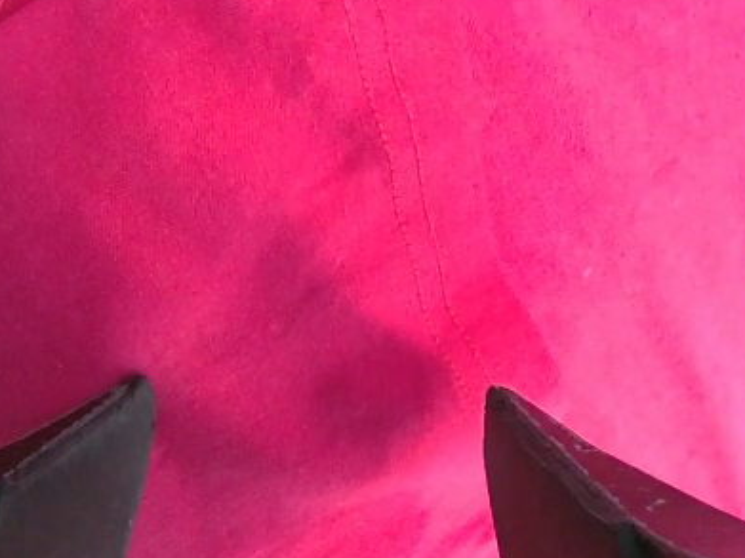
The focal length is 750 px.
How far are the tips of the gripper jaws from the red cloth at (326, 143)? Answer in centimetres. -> 5.1cm.
